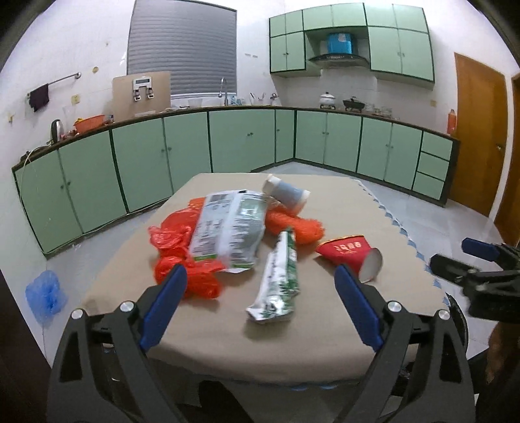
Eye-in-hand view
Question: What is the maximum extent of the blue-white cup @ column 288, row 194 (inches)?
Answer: About 3.0 inches

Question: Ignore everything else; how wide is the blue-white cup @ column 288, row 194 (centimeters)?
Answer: About 3.6 centimeters

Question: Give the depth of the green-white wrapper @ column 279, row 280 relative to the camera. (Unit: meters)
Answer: About 0.211 meters

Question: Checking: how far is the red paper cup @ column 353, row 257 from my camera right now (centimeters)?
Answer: About 24.2 centimeters

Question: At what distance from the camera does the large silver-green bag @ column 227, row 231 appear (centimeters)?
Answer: About 27.5 centimeters

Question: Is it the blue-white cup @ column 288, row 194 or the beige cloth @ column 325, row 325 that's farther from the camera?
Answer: The blue-white cup

